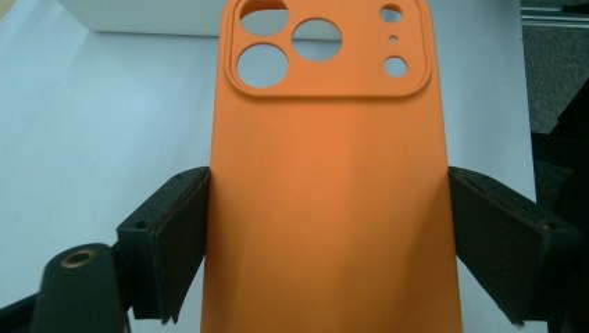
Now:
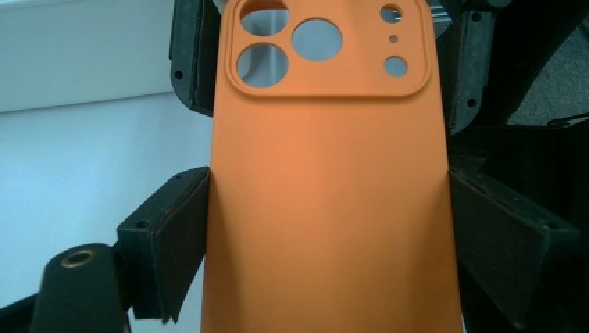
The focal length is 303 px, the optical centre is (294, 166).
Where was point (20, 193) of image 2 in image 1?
[131, 106]
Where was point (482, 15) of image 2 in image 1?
moved
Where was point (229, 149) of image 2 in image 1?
moved
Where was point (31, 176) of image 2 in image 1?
[141, 93]
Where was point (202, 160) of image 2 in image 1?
hidden
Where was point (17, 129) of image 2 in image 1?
[133, 50]
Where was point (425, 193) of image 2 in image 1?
moved
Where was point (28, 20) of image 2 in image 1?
out of view
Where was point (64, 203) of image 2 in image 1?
[168, 122]
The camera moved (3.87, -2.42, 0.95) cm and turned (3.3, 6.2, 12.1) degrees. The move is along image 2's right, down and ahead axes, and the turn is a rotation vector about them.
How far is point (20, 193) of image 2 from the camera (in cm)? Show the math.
Same point in image 1: (131, 106)
Lens distortion: small
Without the rotation = (131, 106) rotated by (-3.3, -6.2, -12.1) degrees = (79, 161)
Shift in x = 79 - 20 = 59 px
Pixels from centre = 79 - 294 = -215 px
Depth = (focal length * move right - pixels from centre * move ahead) / shift = (303 * 3.87 - (-215) * 0.95) / 59 = (1172.61 - (-204.25)) / 59 = 1376.86 / 59 = 23.3 cm
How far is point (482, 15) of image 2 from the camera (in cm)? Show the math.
Same point in image 1: it moved, so can't triangulate
Depth ≈ 9.9 cm
